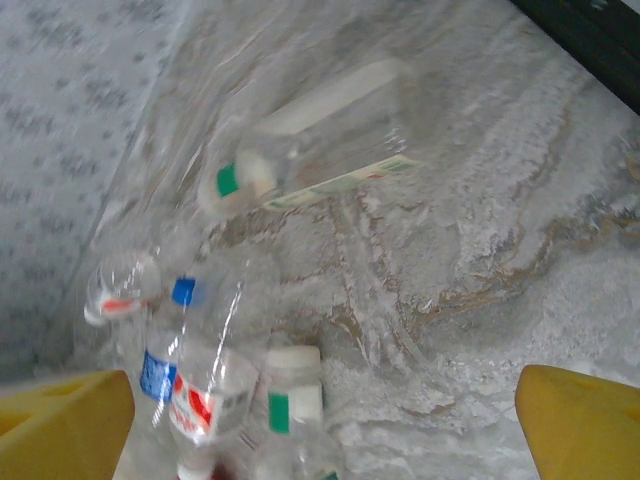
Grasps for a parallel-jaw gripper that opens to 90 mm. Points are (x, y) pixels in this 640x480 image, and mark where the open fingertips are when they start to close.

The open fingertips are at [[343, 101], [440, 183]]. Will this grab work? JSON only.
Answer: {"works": true}

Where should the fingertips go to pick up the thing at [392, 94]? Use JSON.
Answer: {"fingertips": [[351, 157], [398, 202]]}

